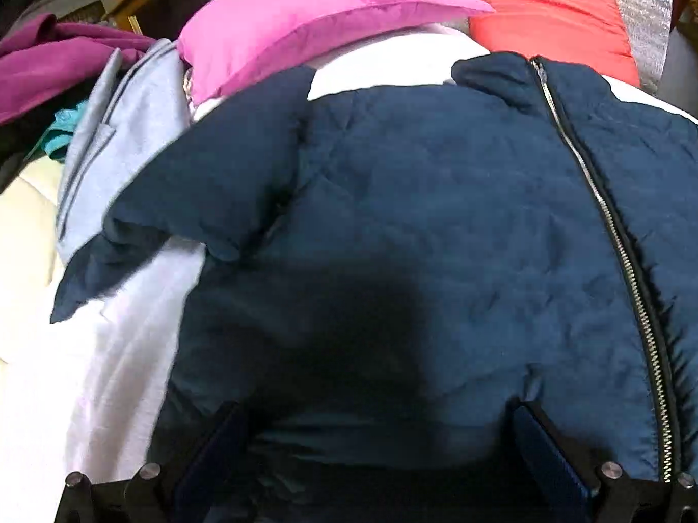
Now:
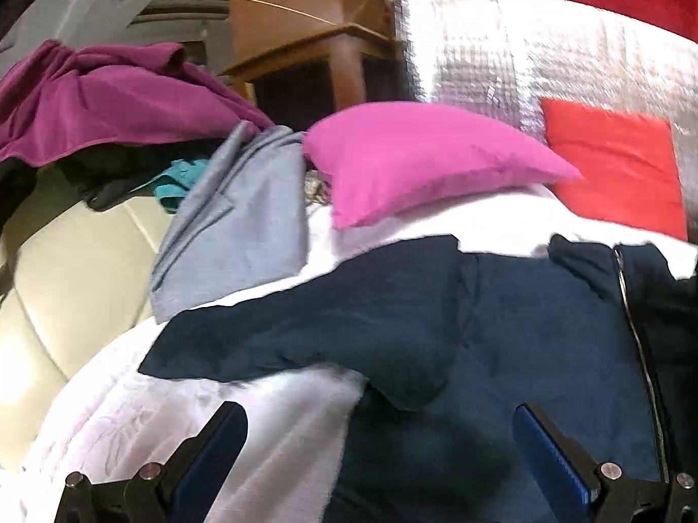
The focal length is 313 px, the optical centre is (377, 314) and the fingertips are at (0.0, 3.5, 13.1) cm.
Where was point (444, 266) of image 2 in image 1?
[291, 98]
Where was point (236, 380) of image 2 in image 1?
[105, 289]
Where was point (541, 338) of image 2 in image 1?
[435, 156]
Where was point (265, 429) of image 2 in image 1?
[123, 330]
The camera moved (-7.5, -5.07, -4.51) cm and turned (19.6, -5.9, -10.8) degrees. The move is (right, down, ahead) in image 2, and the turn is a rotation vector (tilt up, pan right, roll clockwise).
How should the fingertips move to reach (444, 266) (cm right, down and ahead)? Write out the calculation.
In image 1: (291, 98)
Lens distortion: too large to triangulate
Depth by eye ≈ 25.7 cm
Right of the camera ≈ 5.6 cm
Down from the camera ≈ -4.1 cm
Offset = (right, down, depth) − fingertips = (5.6, -4.1, 25.7) − (0.0, 3.5, 13.1) = (5.6, -7.6, 12.6) cm
Would closing now pinch that exact spot? no
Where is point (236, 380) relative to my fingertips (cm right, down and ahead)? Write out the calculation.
In image 1: (105, 289)
Lens distortion: too large to triangulate
Depth by eye ≈ 24.7 cm
Right of the camera ≈ -12.2 cm
Down from the camera ≈ 5.7 cm
Offset = (right, down, depth) − fingertips = (-12.2, 5.7, 24.7) − (0.0, 3.5, 13.1) = (-12.2, 2.2, 11.6) cm
Would closing now pinch that exact spot? no
